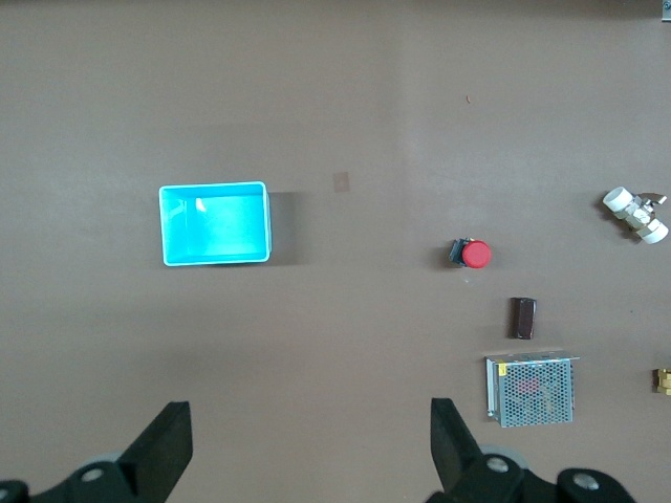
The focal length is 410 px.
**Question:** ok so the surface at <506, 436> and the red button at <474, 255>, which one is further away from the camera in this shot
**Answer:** Probably the surface at <506, 436>.

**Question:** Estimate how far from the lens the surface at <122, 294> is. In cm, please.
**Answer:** It's about 61.9 cm away.

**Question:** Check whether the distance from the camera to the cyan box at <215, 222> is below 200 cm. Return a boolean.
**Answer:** true

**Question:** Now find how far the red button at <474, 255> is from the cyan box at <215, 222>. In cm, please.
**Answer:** About 37.9 cm, straight-line.

